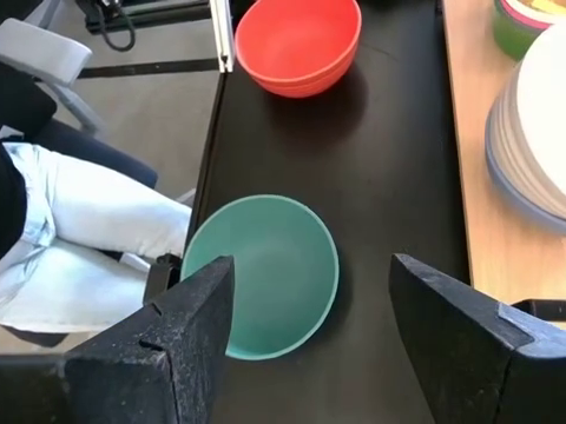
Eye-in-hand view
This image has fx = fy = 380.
The camera sees the teal bowl at x=263, y=277 at a depth of 40.0 cm.
The distance between the camera and the pale blue bowl at x=538, y=213 comes out to 27.0 cm.
The spot at x=379, y=233 lies at roughly 39.7 cm from the camera.
The range from the camera to the spot at x=79, y=271 is 78.4 cm.
The distance between the camera and the spot at x=228, y=130 comes out to 50.4 cm.
